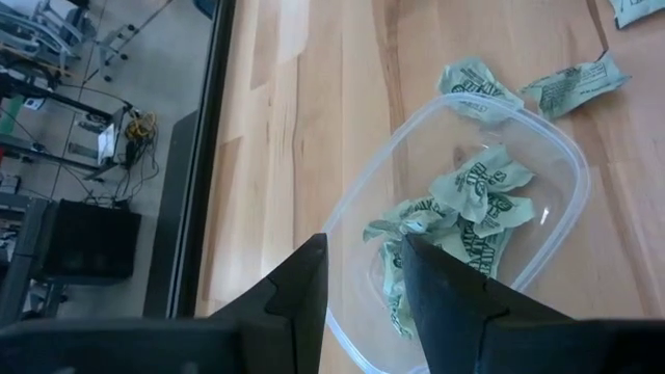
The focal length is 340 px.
How far sideways must you move the gripper to be aligned with the green-white packet at (x=564, y=89)? Round it.
Answer:
Right 11 cm
How far must the jaws travel forward to reach the level of the green-white packet at (x=564, y=89)? Round it.
Answer:
9 cm
How far is the green-white packet at (x=564, y=89) from the tool's pointing line, up or down, in the wrist camera image? Round it.
Answer:
Up 5 cm
